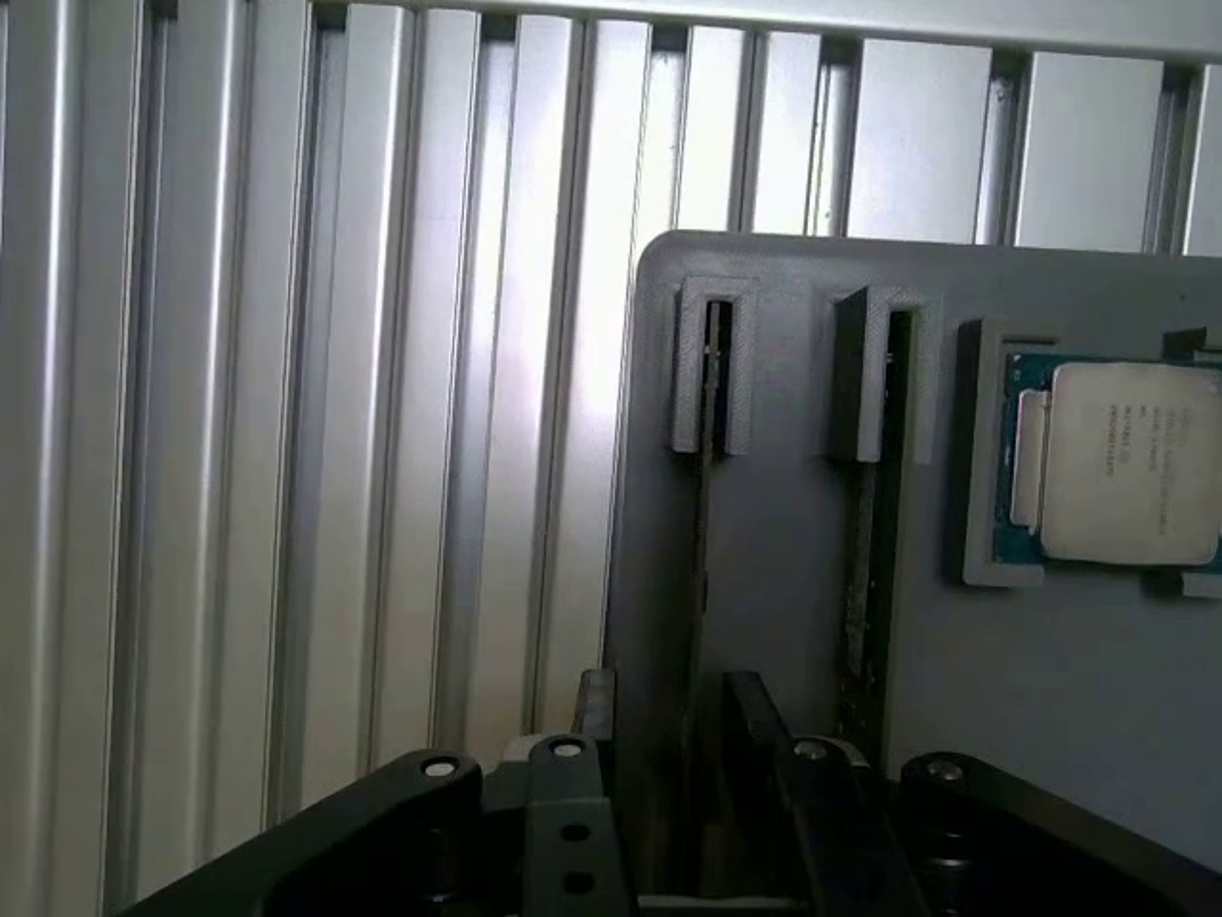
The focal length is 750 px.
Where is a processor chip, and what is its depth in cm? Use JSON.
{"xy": [1127, 459], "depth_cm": 15.6}
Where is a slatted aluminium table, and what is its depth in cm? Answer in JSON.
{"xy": [287, 478], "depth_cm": 17.9}
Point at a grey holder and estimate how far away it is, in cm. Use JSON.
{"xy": [1072, 686], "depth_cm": 17.1}
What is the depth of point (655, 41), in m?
0.18
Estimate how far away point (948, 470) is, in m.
0.17
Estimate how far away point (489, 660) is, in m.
0.18
